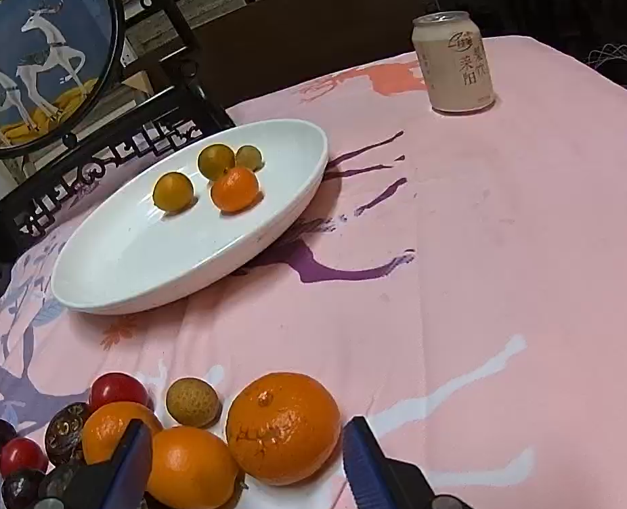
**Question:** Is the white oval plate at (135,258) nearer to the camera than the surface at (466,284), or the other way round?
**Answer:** Pretty sure it's the surface at (466,284).

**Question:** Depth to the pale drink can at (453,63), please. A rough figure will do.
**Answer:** Estimated at 32 centimeters.

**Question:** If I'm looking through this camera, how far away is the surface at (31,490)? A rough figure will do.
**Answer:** I'd say 15 centimeters.

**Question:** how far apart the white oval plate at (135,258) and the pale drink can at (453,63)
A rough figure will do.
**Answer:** Close to 32 centimeters.

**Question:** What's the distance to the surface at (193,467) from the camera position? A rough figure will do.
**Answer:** 14 centimeters, roughly.

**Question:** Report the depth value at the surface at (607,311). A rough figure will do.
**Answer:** That's 15 centimeters.

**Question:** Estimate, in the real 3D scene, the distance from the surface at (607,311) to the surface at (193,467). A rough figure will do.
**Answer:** The distance is about 19 centimeters.

